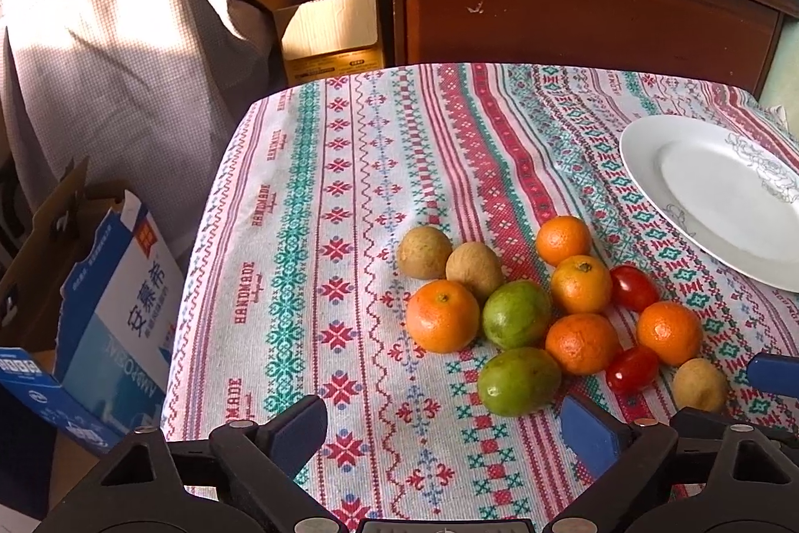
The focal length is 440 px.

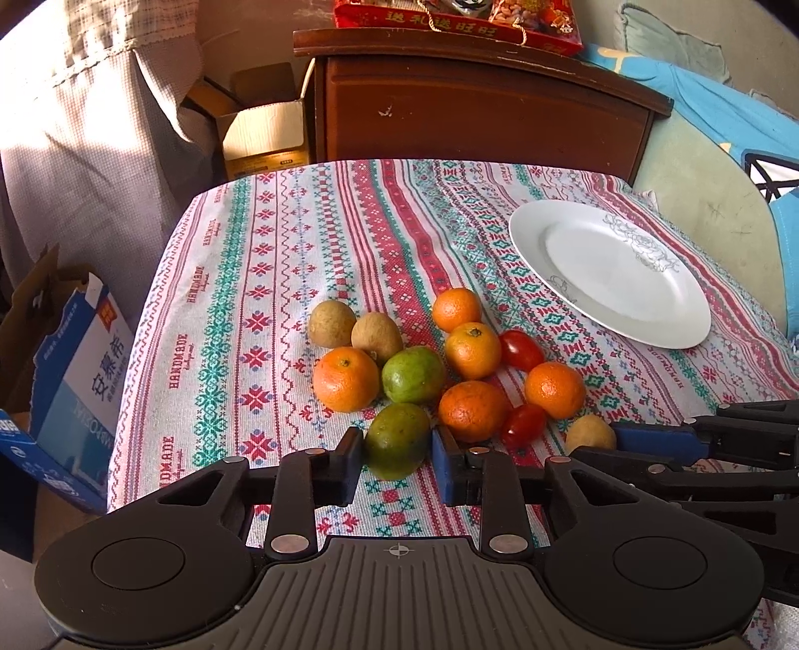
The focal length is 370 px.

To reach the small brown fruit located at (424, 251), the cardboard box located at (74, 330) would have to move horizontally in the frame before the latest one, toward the right.
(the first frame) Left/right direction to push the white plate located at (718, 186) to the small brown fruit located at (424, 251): left.
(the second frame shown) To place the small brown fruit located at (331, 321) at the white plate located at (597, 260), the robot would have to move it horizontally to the right in the image.
